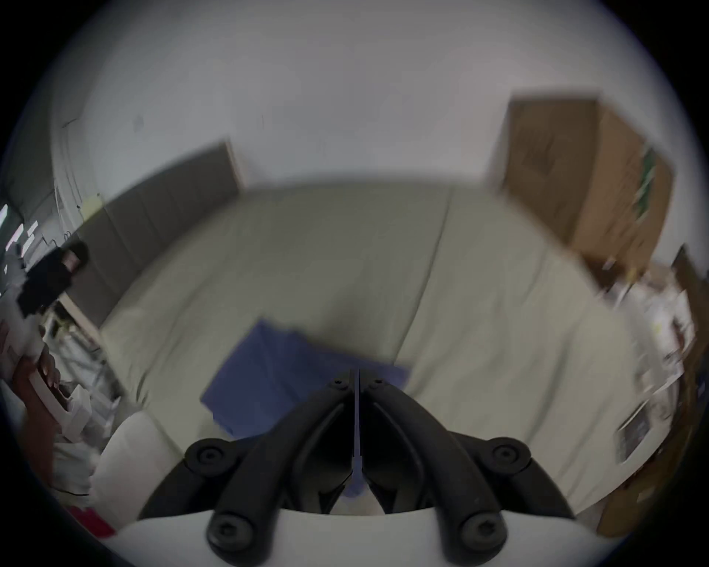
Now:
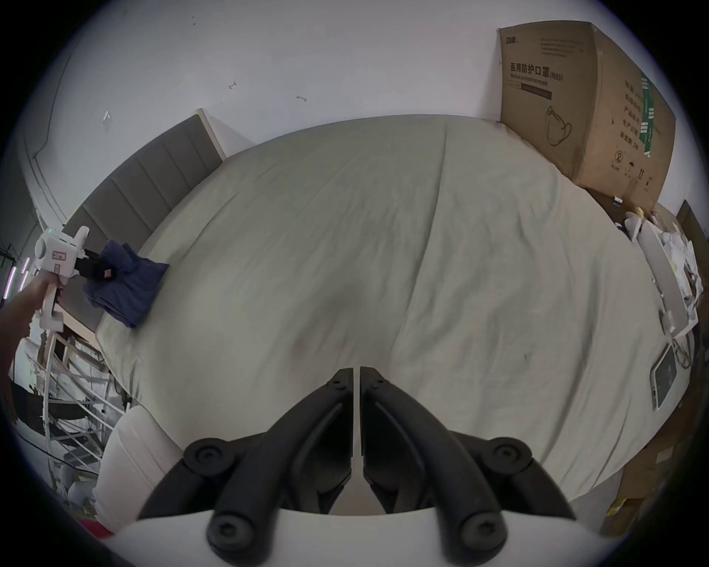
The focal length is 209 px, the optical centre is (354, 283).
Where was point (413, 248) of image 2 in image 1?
[403, 319]
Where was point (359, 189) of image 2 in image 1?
[364, 255]
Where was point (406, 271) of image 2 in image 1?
[394, 340]
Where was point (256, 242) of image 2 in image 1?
[269, 292]
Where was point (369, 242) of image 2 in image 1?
[367, 310]
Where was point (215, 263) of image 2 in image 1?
[230, 303]
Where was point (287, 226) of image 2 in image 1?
[298, 281]
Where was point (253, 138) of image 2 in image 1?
[271, 174]
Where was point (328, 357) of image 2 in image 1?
hidden
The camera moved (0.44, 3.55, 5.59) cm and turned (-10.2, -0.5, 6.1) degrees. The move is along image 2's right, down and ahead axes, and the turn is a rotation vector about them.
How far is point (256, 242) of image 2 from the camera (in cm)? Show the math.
Same point in image 1: (269, 292)
Lens distortion: too large to triangulate
Estimated depth ≈ 32.8 cm
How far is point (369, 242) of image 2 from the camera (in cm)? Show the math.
Same point in image 1: (367, 310)
Lens distortion: small
Corrected for the turn = (367, 310) rotated by (10.2, 0.5, -6.1) degrees = (370, 271)
Parallax in y = 271 - 242 = 29 px
Pixels from centre = 271 - 283 = -12 px
Depth = (focal length × move down - pixels from centre × move ahead) / parallax = (209 × 3.55 - (-12) × 5.59) / 29 = (741.95 - (-67.08)) / 29 = 809.03 / 29 = 27.9 cm
